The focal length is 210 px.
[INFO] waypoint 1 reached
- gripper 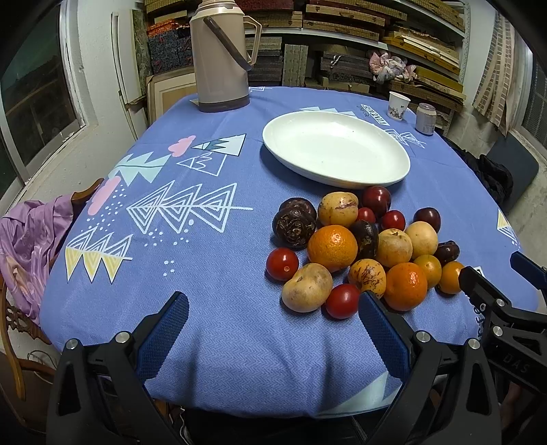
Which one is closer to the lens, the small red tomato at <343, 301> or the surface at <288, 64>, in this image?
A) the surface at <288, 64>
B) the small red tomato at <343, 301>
B
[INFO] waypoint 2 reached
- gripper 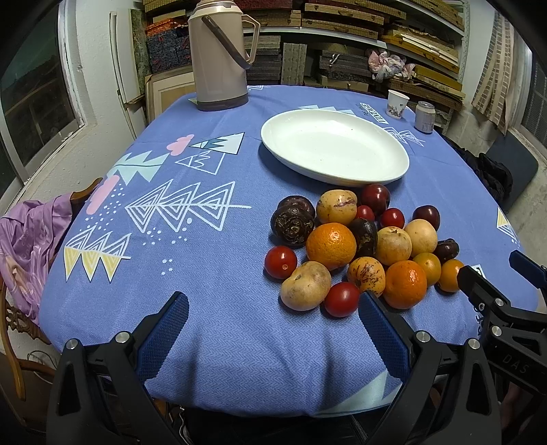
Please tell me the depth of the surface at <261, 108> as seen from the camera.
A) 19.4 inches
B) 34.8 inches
A
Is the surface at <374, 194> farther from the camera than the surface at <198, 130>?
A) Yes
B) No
B
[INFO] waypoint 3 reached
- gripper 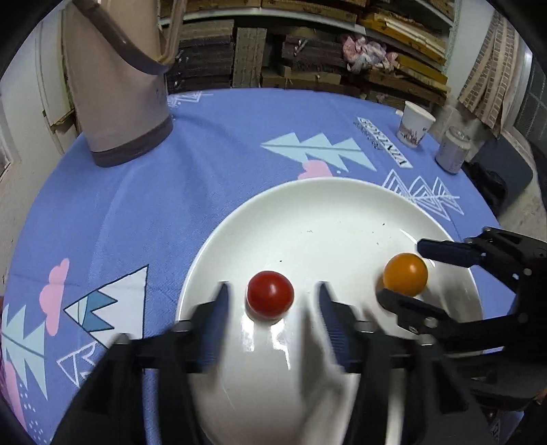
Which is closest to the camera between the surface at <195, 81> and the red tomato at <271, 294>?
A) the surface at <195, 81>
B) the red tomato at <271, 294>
B
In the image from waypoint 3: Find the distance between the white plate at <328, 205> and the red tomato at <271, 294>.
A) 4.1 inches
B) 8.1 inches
A
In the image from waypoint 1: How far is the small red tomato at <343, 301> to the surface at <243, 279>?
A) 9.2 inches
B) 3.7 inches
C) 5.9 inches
B
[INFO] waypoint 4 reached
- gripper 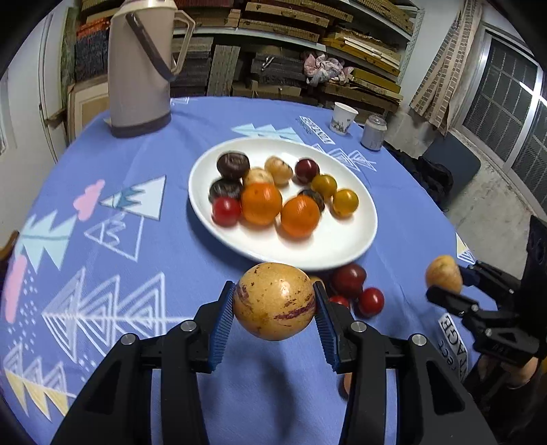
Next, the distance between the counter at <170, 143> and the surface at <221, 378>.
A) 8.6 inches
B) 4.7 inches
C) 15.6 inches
C
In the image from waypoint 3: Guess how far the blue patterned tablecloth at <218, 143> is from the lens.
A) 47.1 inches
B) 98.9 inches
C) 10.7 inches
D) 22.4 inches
C
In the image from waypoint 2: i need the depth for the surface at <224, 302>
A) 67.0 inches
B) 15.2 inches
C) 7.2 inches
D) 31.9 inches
C
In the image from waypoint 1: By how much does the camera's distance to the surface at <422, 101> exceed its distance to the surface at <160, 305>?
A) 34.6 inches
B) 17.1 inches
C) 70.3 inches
A
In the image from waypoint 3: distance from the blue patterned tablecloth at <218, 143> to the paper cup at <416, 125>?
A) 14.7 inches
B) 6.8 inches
A
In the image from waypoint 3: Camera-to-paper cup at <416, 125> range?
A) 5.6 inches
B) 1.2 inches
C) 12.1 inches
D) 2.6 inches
C
